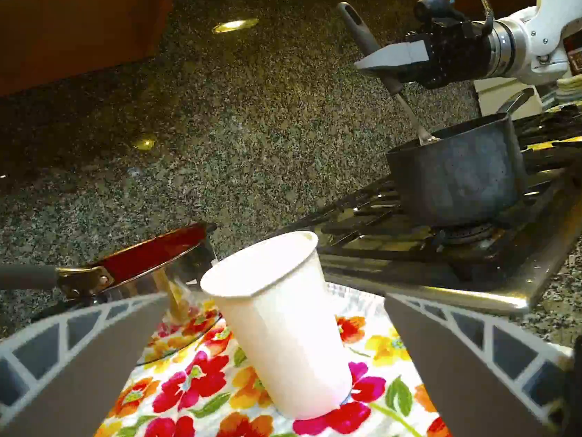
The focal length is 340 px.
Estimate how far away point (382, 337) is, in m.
0.269
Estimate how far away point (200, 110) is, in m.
0.702
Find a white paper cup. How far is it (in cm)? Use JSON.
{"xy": [267, 290], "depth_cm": 18.3}
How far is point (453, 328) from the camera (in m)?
0.076
